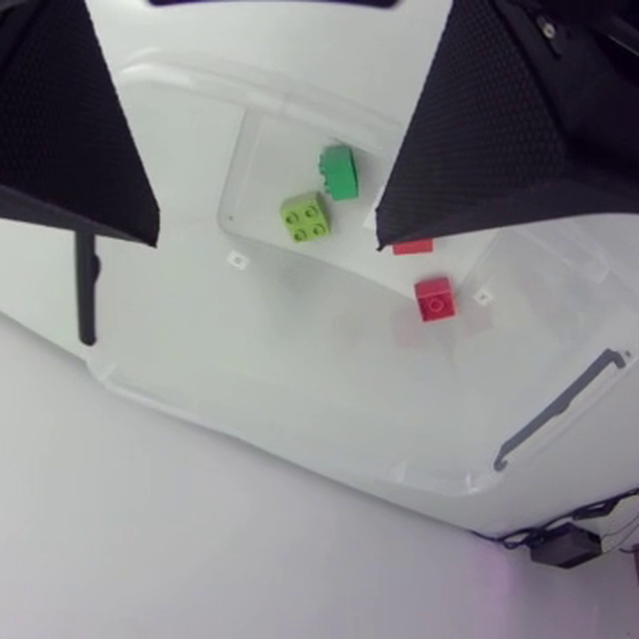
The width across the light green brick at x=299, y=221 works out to 34 mm.
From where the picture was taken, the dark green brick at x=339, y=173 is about 259 mm away.
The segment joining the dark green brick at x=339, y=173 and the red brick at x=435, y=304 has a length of 154 mm.
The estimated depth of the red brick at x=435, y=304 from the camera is 339 mm.
